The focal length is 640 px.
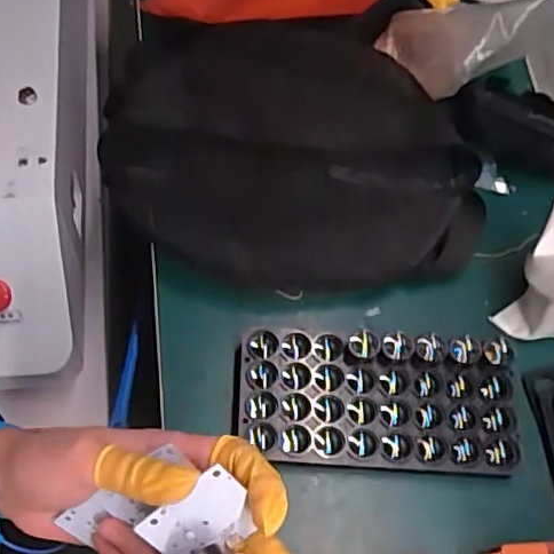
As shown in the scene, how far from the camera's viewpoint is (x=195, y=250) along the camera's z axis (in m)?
0.522

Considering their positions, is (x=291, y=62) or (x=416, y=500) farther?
(x=291, y=62)

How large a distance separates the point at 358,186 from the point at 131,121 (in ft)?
0.647

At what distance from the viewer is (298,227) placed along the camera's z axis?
53.0 centimetres

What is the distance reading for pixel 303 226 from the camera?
0.531 metres

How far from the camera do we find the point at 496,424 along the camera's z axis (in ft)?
1.540

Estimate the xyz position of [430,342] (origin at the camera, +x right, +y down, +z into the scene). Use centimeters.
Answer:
(10.6, 5.0, 47.7)

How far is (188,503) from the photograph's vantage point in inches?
10.12

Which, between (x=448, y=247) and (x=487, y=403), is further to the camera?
(x=448, y=247)

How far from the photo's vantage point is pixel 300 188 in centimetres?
53.8

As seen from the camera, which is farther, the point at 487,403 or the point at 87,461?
the point at 487,403

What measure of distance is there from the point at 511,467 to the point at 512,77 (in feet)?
1.072

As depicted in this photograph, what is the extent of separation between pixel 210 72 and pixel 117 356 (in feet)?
0.815

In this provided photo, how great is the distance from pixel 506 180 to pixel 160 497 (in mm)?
445

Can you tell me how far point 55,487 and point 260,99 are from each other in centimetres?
37.5

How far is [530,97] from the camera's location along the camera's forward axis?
1.947 ft

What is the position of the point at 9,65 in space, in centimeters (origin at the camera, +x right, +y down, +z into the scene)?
(-26.6, -20.5, 64.1)

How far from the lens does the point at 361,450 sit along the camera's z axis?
17.80 inches

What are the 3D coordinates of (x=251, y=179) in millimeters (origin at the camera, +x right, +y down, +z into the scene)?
(-24, -75, 541)

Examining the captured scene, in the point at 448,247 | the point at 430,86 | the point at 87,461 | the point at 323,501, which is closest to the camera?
the point at 87,461

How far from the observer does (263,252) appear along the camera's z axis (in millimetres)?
524

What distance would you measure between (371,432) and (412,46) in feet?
1.118

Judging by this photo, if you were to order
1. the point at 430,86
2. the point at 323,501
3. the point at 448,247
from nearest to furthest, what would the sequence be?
1. the point at 323,501
2. the point at 448,247
3. the point at 430,86
